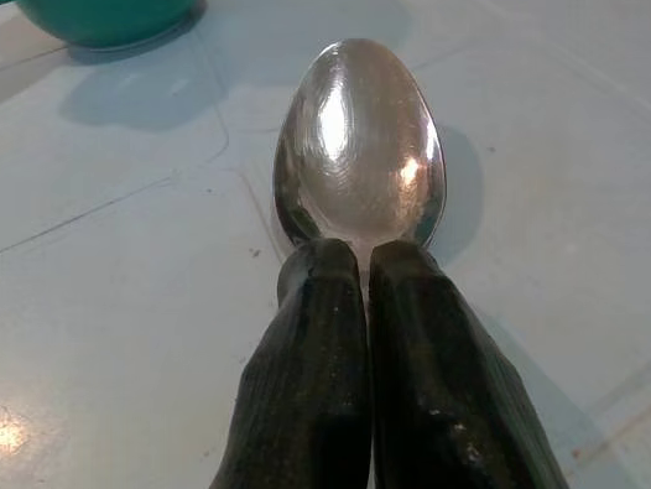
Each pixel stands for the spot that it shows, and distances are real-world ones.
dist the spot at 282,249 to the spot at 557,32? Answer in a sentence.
I'd say 13.4 cm.
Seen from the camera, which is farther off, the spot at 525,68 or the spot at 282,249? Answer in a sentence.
The farther one is the spot at 525,68.
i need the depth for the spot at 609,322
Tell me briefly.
10.8 cm, roughly.
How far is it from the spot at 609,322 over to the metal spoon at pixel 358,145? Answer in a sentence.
The distance is about 6.6 cm.
